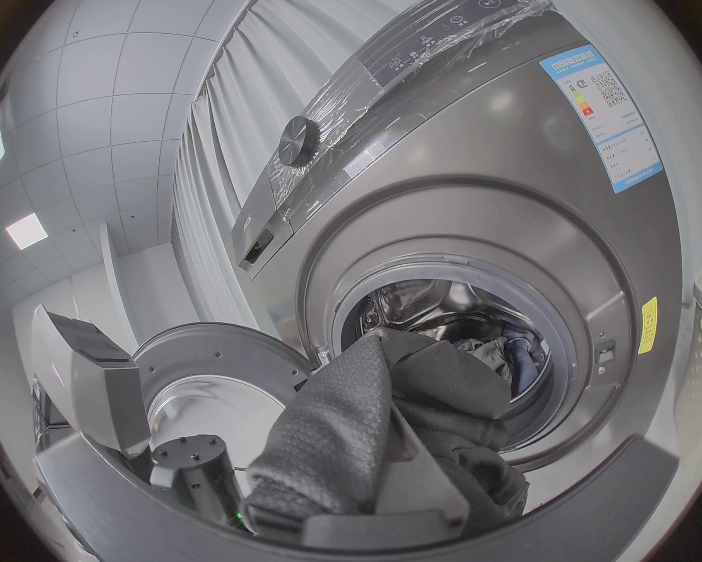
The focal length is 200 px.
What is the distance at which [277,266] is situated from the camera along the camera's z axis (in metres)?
0.315

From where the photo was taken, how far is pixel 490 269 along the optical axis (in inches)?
5.81

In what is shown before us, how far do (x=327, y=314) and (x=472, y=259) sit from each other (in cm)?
21.2

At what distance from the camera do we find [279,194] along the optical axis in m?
0.244

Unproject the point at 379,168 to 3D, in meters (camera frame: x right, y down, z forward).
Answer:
(0.026, -0.101, 0.165)

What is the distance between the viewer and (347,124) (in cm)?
15.7

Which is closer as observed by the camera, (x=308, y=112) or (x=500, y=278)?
(x=500, y=278)

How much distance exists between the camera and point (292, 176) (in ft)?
0.724

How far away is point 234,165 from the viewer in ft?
3.620

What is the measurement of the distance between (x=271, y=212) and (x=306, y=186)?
7.7 cm

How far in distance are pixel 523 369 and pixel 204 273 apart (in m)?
2.212

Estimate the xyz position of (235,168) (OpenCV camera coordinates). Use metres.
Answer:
(-0.762, -0.735, 1.103)

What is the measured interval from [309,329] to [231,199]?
130.6 centimetres

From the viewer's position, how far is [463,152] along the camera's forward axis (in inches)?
4.87

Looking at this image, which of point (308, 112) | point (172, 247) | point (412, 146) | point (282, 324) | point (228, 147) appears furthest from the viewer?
point (172, 247)

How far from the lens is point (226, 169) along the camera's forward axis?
1.176 m

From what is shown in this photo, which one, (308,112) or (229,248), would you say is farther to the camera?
(229,248)
